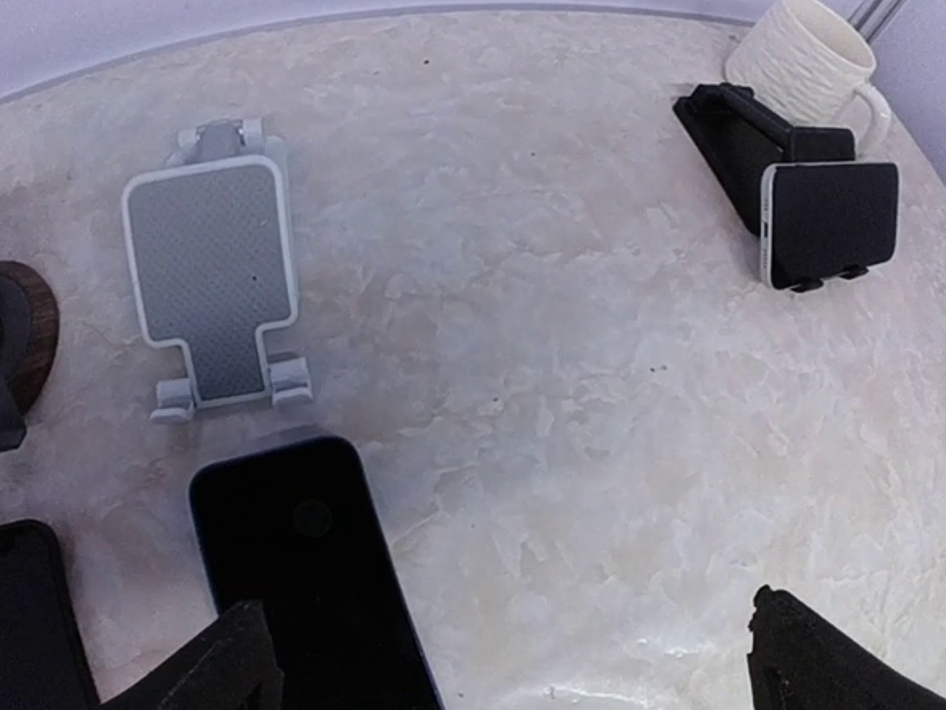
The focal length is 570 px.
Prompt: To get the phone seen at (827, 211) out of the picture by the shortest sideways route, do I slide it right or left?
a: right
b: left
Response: a

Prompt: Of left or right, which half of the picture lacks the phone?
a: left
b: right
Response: a

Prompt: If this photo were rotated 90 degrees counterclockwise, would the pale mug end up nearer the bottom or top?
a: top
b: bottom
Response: a

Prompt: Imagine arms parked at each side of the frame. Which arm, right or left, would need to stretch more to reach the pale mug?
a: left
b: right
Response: a

